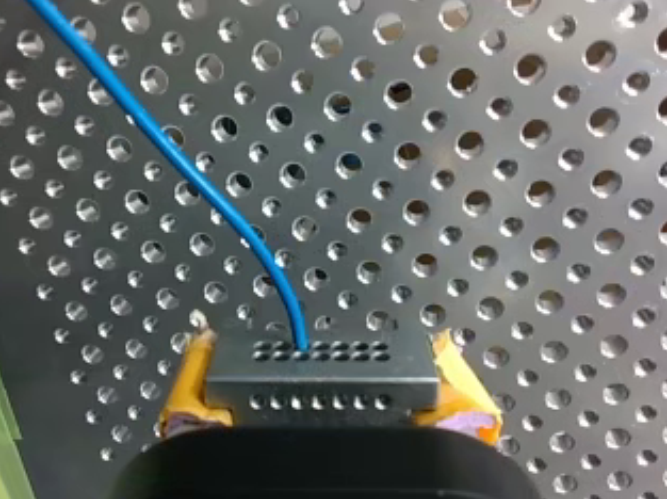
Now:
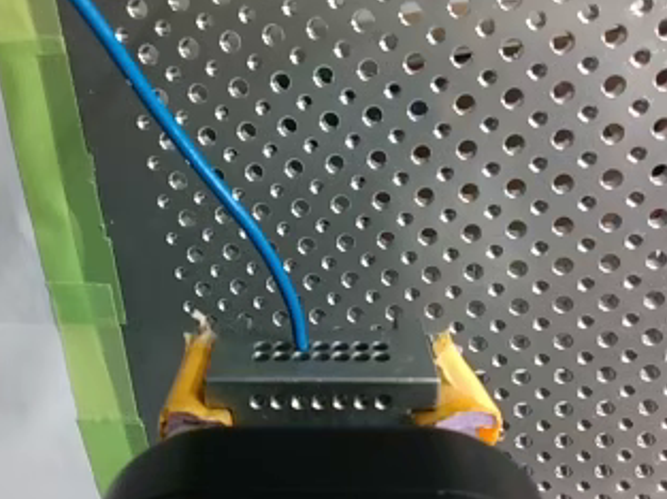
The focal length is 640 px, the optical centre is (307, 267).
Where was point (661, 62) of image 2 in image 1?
[663, 88]
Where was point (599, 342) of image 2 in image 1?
[607, 442]
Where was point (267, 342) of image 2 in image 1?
on the gripper
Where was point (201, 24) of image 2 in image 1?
[61, 71]
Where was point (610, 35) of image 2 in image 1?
[592, 56]
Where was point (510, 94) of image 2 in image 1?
[466, 139]
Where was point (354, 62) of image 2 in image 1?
[261, 110]
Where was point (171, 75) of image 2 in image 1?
[34, 137]
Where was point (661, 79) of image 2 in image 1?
[665, 110]
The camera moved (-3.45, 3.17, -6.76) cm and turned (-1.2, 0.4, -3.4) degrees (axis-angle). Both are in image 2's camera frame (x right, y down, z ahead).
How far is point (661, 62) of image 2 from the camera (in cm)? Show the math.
Same point in image 1: (663, 88)
Lens distortion: small
Corrected for the turn = (663, 88) rotated by (1.2, -0.4, 3.4) degrees = (670, 96)
Shift in y = 96 − 62 = 34 px
Pixels from centre = 96 − 267 = -171 px
Depth = (focal length × move down − pixels from centre × move ahead) ÷ shift = (640 × 3.17 − (-171) × (-6.76)) ÷ 34 = (2028.8 − 1155.96) ÷ 34 = 872.84 ÷ 34 = 25.7 cm
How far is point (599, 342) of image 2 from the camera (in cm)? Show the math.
Same point in image 1: (607, 442)
Lens distortion: small
Corrected for the turn = (607, 442) rotated by (1.2, -0.4, 3.4) degrees = (589, 444)
Shift in y = 444 − 342 = 102 px
Pixels from centre = 444 − 267 = 177 px
Depth = (focal length × move down − pixels from centre × move ahead) ÷ shift = (640 × 3.17 − 177 × (-6.76)) ÷ 102 = (2028.8 − (-1196.52)) ÷ 102 = 3225.32 ÷ 102 = 31.6 cm
